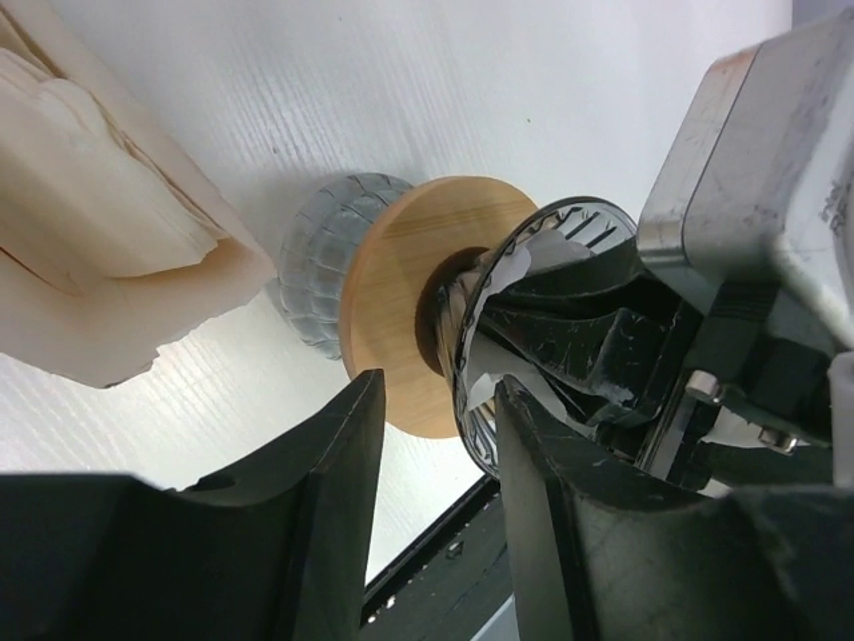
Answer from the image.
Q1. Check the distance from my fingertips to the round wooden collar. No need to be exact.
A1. I estimate 9 centimetres.

